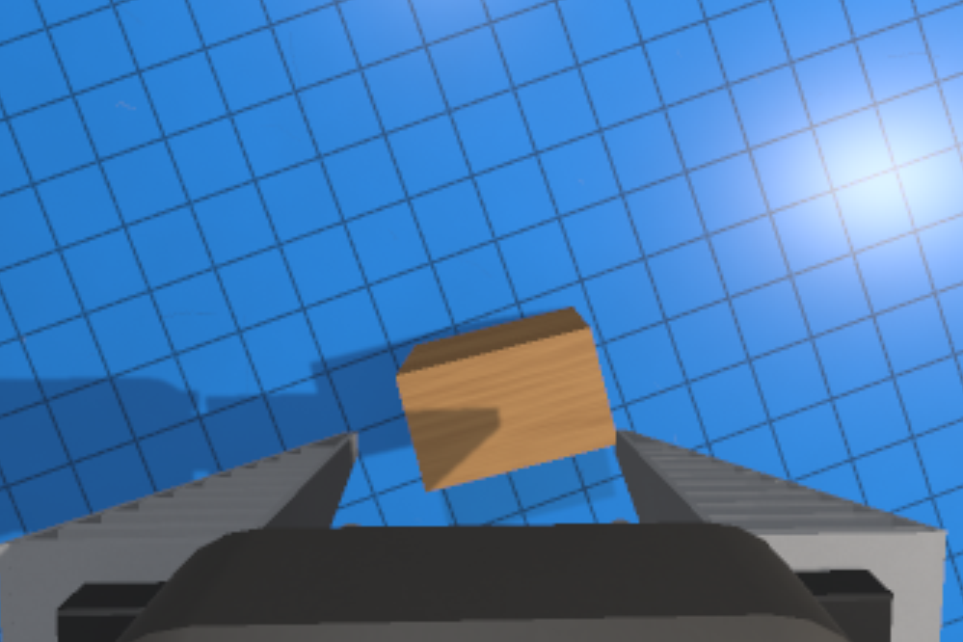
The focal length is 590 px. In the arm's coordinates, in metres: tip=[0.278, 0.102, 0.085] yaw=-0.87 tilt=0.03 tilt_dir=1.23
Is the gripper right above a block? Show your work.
Block: at (504, 397)
Where the gripper would land: (489, 397)
Offset right in the picture ≈ 0.005 m
Offset up in the picture ≈ 0.000 m
Picture right, in the arm's axes = (cos(yaw), sin(yaw)) = (cos(-0.87), sin(-0.87)) = (0.645, -0.764)
Picture up, in the arm's axes = (-sin(yaw), cos(yaw)) = (0.764, 0.645)
Move = offset right × picture right + offset up × picture up = 0.005 × (0.645, -0.764) + 0.000 × (0.764, 0.645) = (0.003, -0.004) m
New position = tip + move = (0.278, 0.102) + (0.003, -0.004) = (0.281, 0.098) m
Length of the move = √(0.003² + (-0.004)²) = 0.005 m
Lined up (within 0.02 m)? 0.005 < 0.02, so yes
